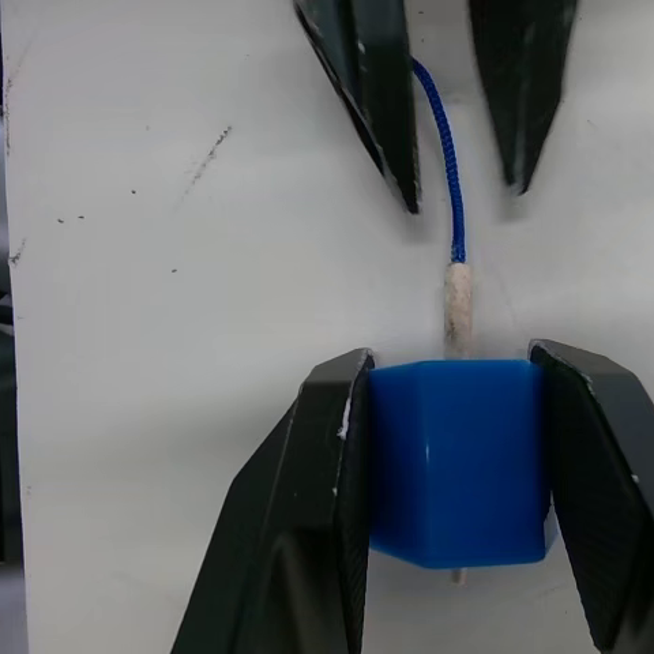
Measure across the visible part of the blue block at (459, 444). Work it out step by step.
True span ≈ 2.9 cm
Edges: (459, 360), (460, 567)
Apparent span = √((460 - 459)² + (567 - 360)²) = 207 px
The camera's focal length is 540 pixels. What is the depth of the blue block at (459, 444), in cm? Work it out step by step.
Depth = focal length · true span / apparent span = 540 · 2.9 / 207 = 7.6 cm
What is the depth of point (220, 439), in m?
0.100
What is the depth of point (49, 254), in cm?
10.8
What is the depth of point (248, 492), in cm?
6.4
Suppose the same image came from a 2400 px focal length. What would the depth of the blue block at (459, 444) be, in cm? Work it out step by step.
Depth = focal length · true span / apparent span = 2400 · 2.9 / 207 = 33.6 cm
